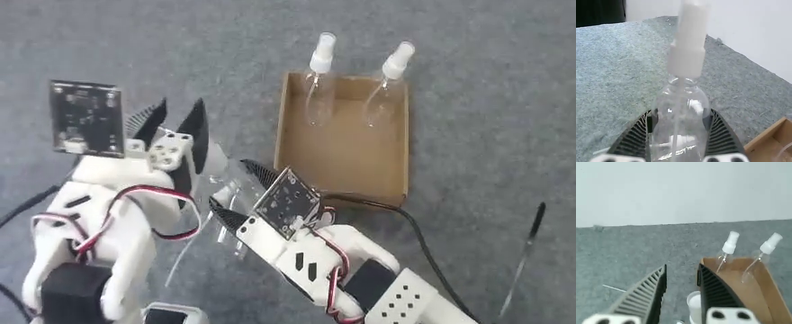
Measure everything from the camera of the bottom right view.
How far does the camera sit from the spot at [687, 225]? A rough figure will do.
The depth is 47 cm.

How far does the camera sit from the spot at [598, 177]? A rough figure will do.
The depth is 40 cm.

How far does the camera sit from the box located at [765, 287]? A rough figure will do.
The depth is 33 cm.

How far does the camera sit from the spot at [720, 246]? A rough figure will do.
The depth is 42 cm.

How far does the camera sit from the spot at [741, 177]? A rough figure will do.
The depth is 43 cm.

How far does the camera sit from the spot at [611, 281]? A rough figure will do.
The depth is 35 cm.

